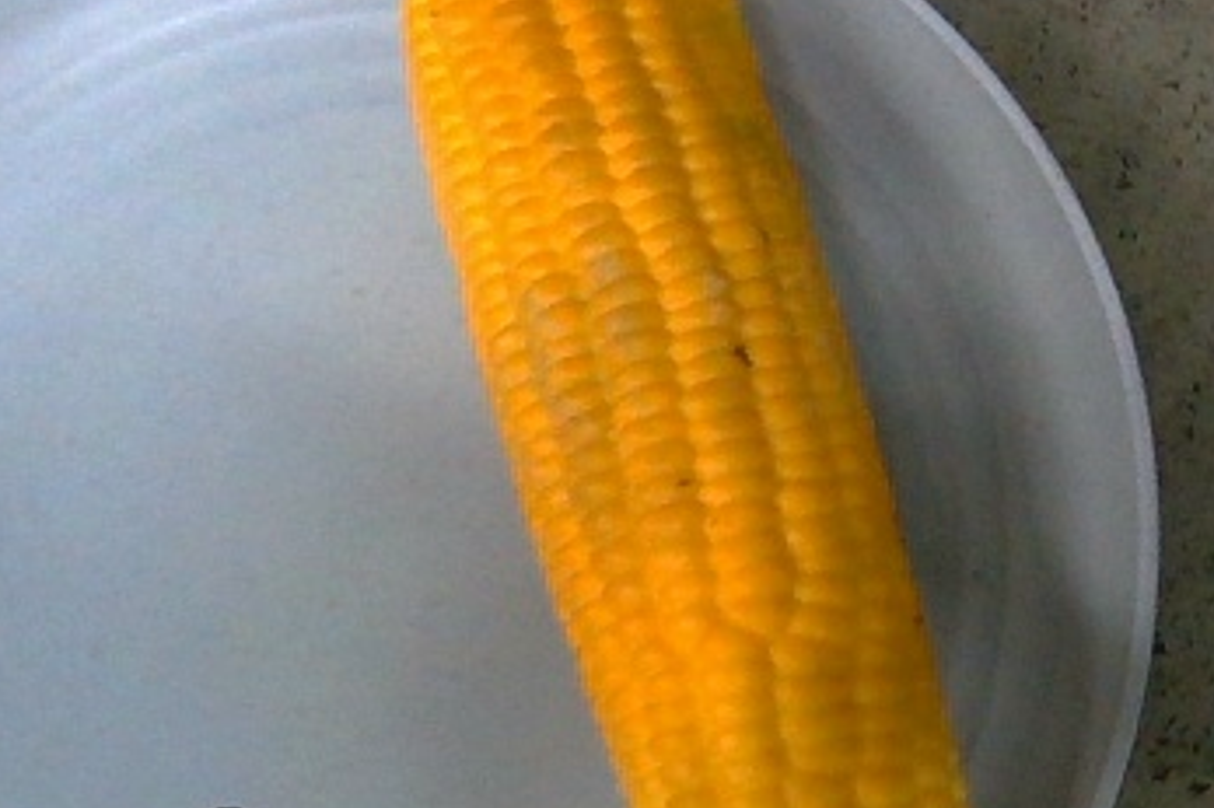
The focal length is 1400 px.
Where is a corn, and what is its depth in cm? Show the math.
Pixel: (680, 407)
Opposite edges: (513, 466), (855, 362)
Span in pixels = sqrt((855 - 513)^2 + (466 - 362)^2) = 357 px
Real span ≈ 4.6 cm
Distance = focal length * real span / span in pixels = 1400 * 4.6 / 357 = 18.0 cm
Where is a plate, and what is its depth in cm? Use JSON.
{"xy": [54, 659], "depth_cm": 20.4}
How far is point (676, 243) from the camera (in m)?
0.173
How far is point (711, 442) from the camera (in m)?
0.166
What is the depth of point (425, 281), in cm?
22.2
